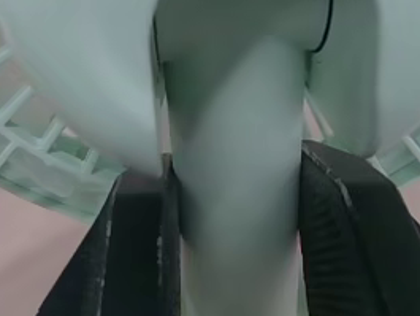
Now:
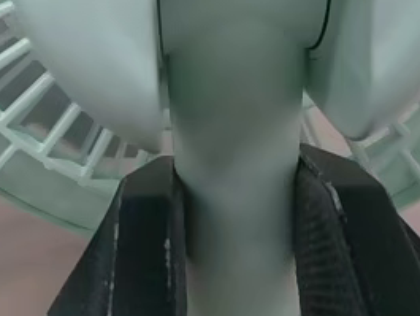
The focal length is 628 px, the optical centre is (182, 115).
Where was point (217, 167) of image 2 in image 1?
moved
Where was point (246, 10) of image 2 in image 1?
moved
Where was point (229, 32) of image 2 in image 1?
moved
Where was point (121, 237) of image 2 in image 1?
on the gripper
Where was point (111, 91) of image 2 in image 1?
moved
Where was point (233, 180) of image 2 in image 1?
moved
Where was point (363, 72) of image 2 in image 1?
moved
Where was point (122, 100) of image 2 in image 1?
moved
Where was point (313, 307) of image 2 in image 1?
on the gripper
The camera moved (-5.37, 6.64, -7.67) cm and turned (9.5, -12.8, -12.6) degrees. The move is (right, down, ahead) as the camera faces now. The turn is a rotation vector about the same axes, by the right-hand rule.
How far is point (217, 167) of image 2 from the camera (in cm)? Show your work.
Match in image 1: it moved, so can't triangulate
Estimated depth ≈ 8.1 cm
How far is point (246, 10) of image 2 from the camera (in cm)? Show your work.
Match in image 1: it moved, so can't triangulate
Estimated depth ≈ 6.8 cm
